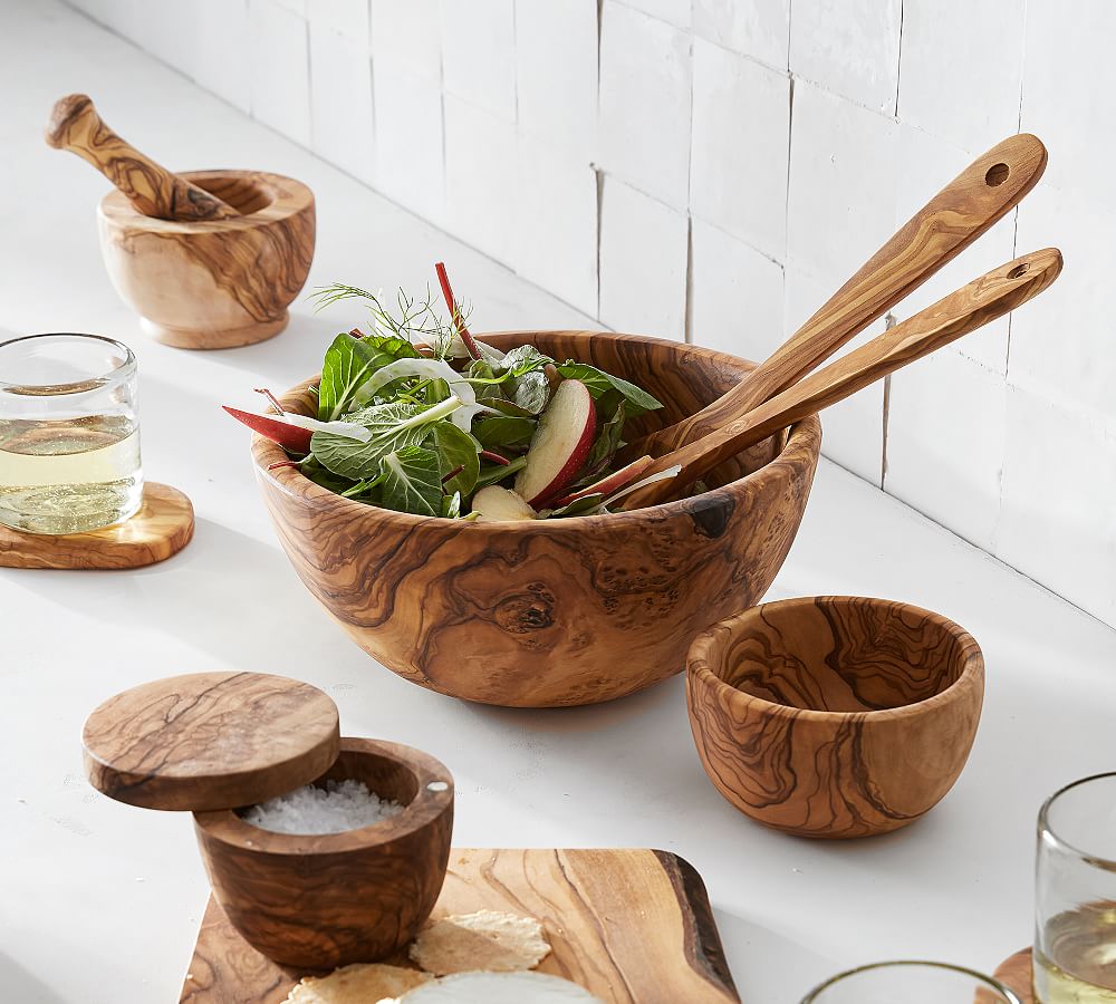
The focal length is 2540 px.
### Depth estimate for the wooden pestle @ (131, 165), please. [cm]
The distance from the camera to the wooden pestle @ (131, 165) is 158.1 cm.

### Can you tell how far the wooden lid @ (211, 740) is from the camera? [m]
From where the picture was taken, the wooden lid @ (211, 740) is about 0.983 m away.

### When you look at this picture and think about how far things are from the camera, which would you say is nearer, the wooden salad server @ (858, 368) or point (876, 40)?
Out of the wooden salad server @ (858, 368) and point (876, 40), closest to the camera is the wooden salad server @ (858, 368).

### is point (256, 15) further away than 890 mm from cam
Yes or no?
Yes

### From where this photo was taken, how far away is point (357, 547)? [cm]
Measured from the camera, point (357, 547) is 108.9 cm away.

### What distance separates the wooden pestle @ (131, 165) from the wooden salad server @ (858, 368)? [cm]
Going straight from the wooden pestle @ (131, 165) to the wooden salad server @ (858, 368) covers 64.4 cm.

